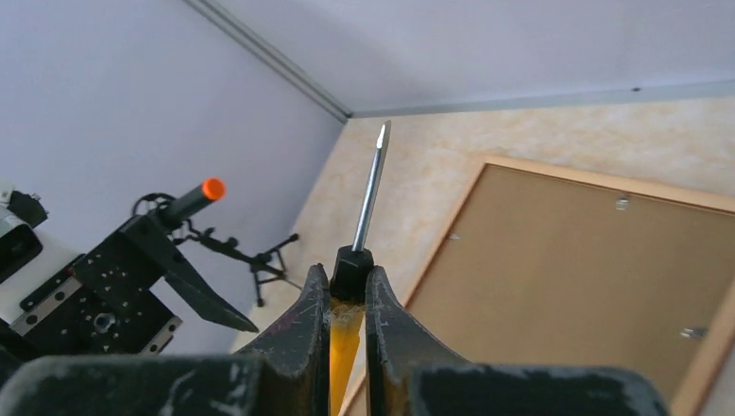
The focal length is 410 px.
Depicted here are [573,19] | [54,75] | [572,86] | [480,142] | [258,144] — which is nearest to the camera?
[573,19]

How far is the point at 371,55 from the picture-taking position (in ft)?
2.382

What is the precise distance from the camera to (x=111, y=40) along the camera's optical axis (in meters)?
0.729

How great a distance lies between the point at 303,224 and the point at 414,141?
1.022 feet

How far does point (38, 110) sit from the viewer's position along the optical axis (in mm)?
683

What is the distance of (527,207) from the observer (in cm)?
51.3

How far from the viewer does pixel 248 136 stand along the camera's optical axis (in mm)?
897

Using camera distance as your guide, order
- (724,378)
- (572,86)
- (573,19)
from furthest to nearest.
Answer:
(572,86) > (573,19) > (724,378)

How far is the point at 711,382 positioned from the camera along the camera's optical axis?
0.327 m

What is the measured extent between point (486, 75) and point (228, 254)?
1.766 feet

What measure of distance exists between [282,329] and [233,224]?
86.5 cm

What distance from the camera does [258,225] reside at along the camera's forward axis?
93.8 cm

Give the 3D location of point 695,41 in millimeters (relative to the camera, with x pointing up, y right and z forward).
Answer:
(168, 330, 411)

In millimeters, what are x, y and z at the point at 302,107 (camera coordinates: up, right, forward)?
(236, -151, 960)

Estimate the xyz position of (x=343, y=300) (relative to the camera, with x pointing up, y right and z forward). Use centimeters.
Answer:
(-2.4, -0.6, 10.6)

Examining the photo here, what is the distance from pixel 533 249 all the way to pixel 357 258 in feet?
1.321

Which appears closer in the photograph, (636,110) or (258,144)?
(636,110)

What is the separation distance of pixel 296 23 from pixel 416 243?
1.498 feet

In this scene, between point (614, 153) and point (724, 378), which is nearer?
point (724, 378)

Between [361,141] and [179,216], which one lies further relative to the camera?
[361,141]

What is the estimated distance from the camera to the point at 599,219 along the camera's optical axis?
44.2 centimetres

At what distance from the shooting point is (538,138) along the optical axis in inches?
22.17

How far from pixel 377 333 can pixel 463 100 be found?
0.679m
